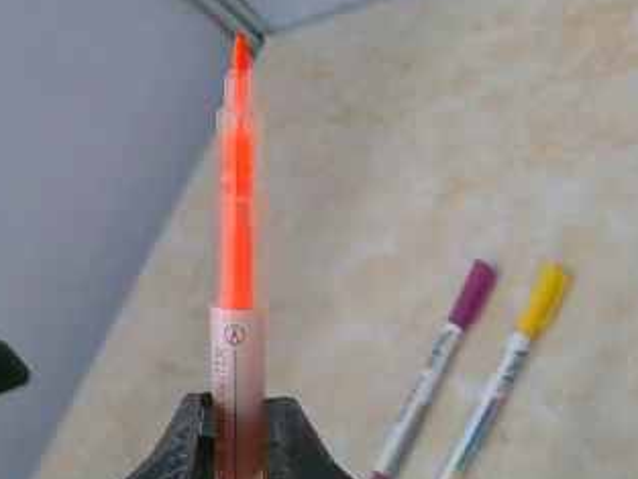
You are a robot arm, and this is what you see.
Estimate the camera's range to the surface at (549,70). 53.3 cm
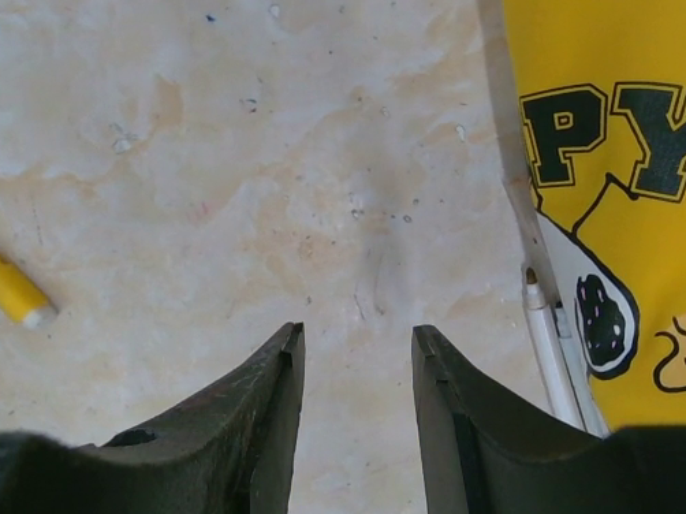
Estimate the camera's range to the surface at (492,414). 8.2 cm
